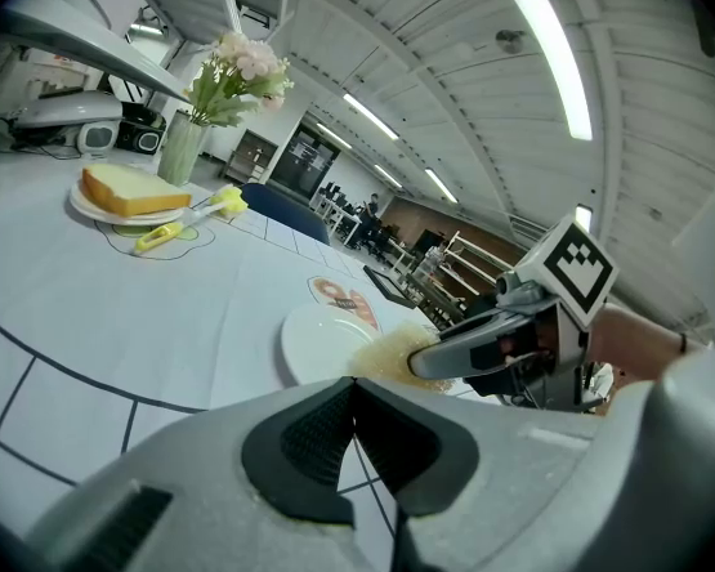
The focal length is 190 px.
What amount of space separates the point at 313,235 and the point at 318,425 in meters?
0.532

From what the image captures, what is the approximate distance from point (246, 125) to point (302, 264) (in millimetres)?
5055

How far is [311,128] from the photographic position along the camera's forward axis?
12.512 feet

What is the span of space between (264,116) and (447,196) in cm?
462.1

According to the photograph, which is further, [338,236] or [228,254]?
[338,236]

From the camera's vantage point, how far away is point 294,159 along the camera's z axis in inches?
158.53

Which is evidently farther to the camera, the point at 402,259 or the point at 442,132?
the point at 402,259

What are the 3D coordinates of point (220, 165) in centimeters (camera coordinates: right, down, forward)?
(-304.5, -269.4, 336.9)

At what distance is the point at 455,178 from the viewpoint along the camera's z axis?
3646mm

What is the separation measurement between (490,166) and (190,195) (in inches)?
149.10

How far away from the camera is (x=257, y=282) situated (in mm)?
214

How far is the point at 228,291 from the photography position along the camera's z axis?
17.2 cm

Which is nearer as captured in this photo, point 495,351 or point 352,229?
point 495,351

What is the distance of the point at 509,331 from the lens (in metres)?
0.122

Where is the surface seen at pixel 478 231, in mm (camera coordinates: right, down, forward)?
(2873, -1288, 4100)

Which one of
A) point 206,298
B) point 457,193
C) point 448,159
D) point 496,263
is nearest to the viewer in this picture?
point 206,298

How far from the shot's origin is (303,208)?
1.828ft

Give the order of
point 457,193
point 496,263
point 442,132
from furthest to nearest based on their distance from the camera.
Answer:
1. point 457,193
2. point 496,263
3. point 442,132

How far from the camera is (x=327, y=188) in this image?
14.211ft

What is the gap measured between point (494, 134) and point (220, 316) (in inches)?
133.48

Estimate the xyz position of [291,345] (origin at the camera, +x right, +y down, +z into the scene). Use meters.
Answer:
(-0.055, 0.051, 0.155)

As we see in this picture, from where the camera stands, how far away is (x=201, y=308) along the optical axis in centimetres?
13.5

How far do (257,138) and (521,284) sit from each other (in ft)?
16.844
